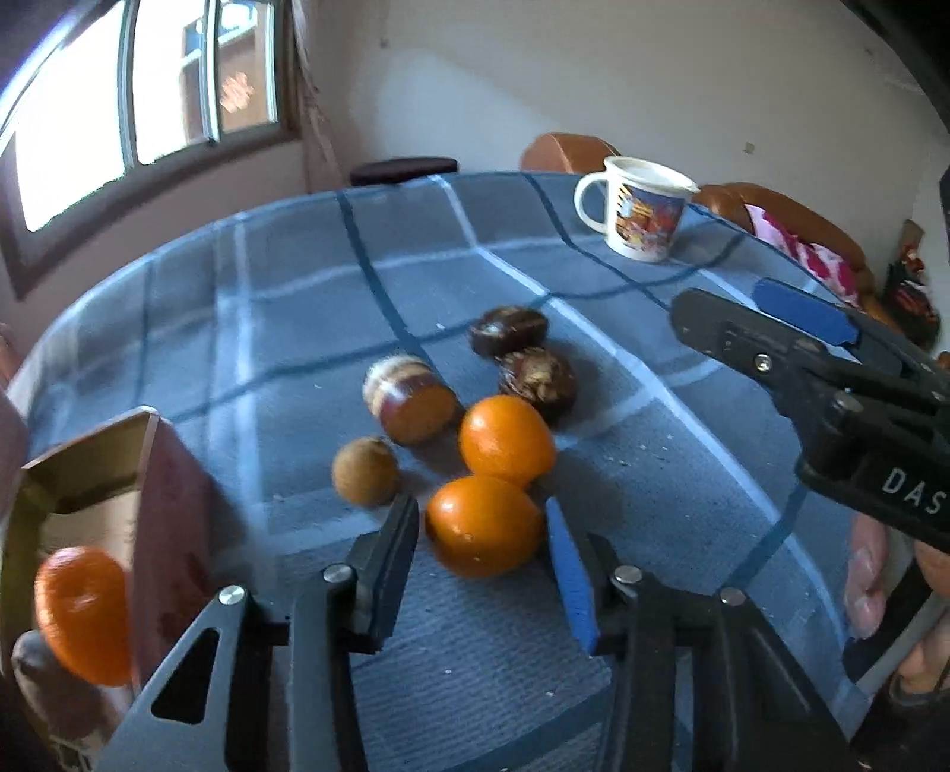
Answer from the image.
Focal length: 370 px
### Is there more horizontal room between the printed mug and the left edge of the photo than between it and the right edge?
Yes.

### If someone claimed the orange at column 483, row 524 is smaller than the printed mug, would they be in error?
No.

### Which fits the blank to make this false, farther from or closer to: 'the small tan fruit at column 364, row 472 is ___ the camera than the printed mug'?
Farther from.

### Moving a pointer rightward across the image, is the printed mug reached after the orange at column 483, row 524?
Yes.

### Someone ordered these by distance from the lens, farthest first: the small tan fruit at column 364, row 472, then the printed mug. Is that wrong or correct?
Wrong.

